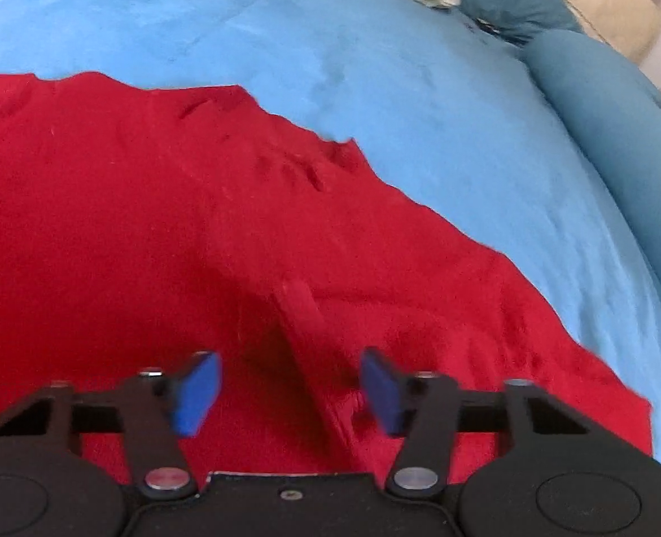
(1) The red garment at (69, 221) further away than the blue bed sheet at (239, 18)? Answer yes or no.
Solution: No.
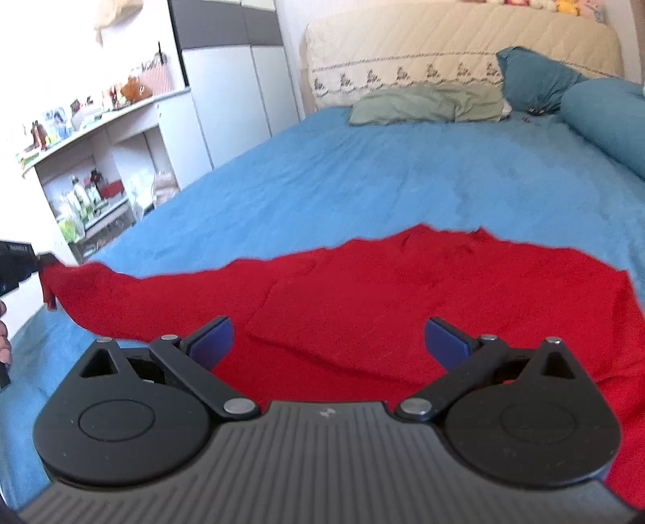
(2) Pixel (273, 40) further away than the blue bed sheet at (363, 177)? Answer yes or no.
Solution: Yes.
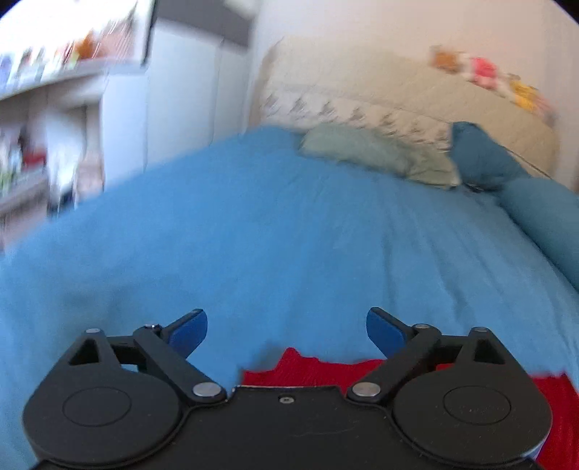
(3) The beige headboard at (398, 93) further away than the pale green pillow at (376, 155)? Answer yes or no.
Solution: Yes.
